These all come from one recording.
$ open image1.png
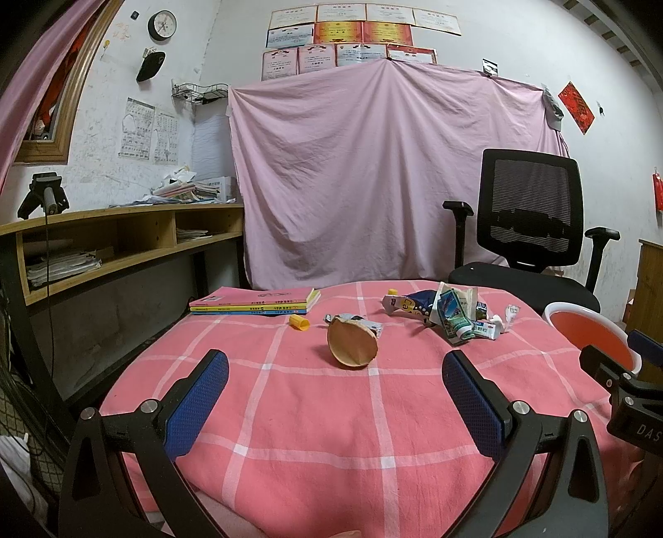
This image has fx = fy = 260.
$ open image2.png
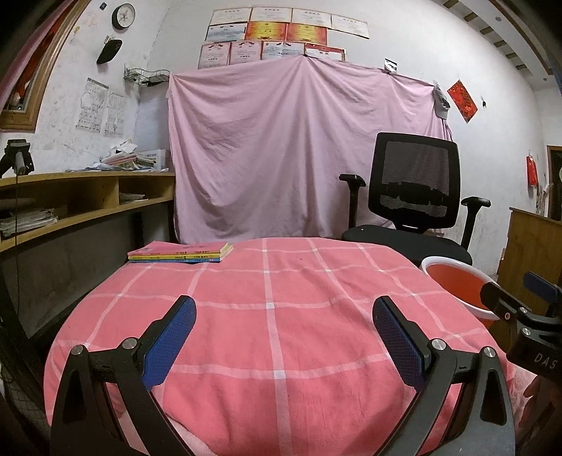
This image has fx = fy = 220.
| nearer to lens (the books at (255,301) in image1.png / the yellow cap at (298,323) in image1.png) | The yellow cap. |
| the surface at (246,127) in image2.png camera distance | 1.091 meters. |
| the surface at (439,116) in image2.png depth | 1.084 meters. |
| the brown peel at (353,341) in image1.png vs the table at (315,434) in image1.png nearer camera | The table. |
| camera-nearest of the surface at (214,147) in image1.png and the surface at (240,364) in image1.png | The surface at (240,364) in image1.png. |
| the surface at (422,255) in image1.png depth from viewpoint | 1.110 meters. |
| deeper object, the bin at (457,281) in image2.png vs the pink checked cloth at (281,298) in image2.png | The bin. |
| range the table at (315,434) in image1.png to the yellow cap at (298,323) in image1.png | 0.168 meters. |
